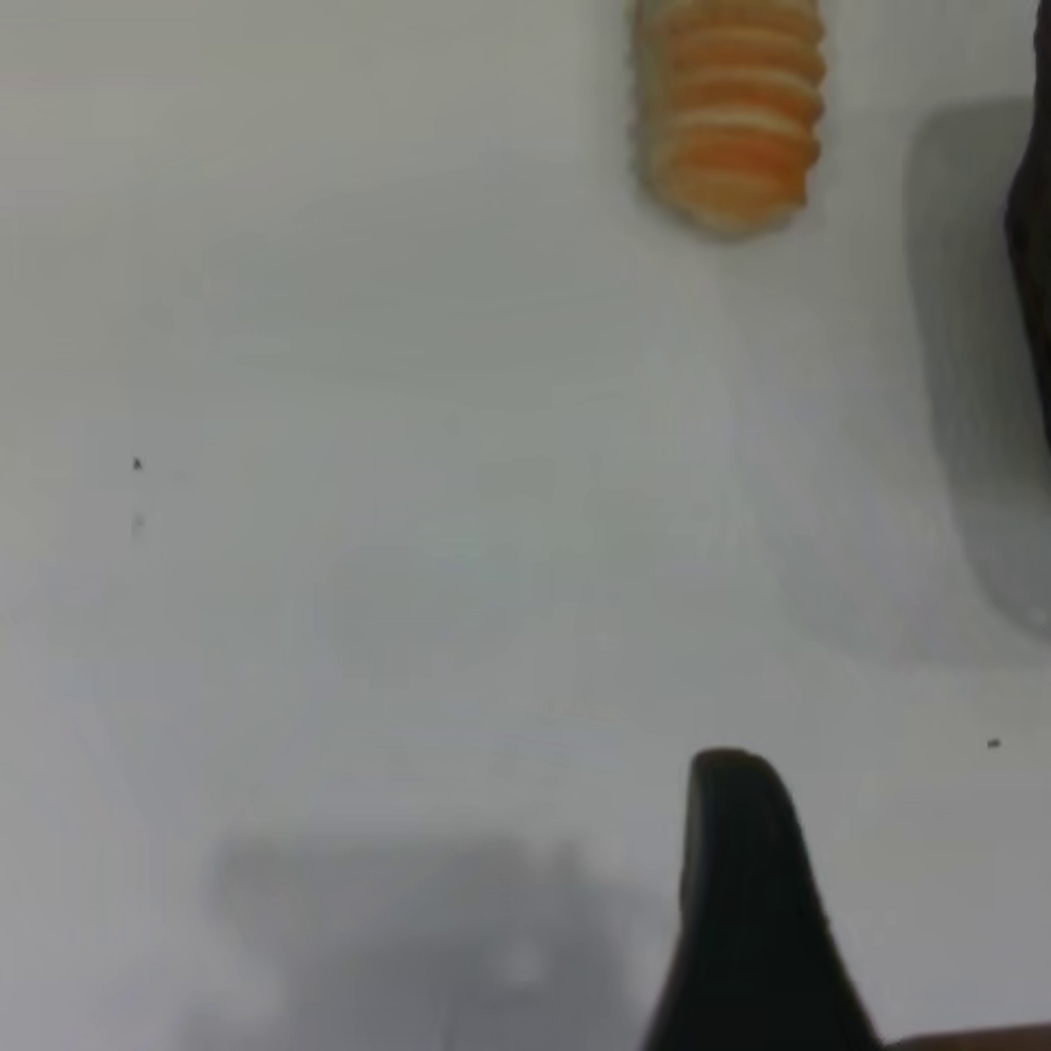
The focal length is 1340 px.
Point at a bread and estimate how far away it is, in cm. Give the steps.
Location: (732, 71)
Edges: (640, 117), (819, 117)
Size in the image = 819 - 640 = 179 px
Physical size: about 6.2 cm
Distance from the camera = focal length * physical size / size in the image = 1340 * 6.2 / 179 = 46.4 cm
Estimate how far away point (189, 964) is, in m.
0.425
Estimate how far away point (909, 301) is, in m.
0.483
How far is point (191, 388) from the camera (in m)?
0.468
